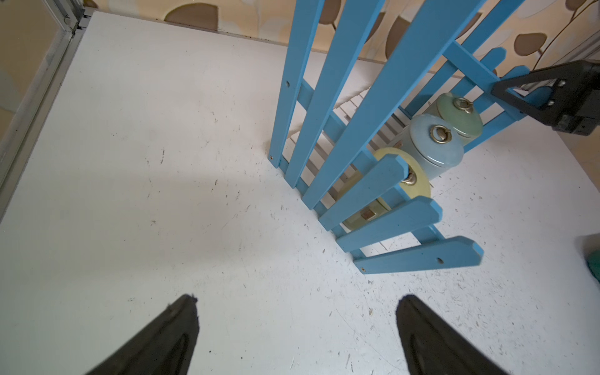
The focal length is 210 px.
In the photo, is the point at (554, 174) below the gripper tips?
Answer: no
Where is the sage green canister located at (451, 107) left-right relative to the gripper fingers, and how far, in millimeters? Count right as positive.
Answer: 219
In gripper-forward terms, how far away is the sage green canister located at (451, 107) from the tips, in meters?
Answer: 0.255
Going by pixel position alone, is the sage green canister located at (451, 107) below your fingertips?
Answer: no
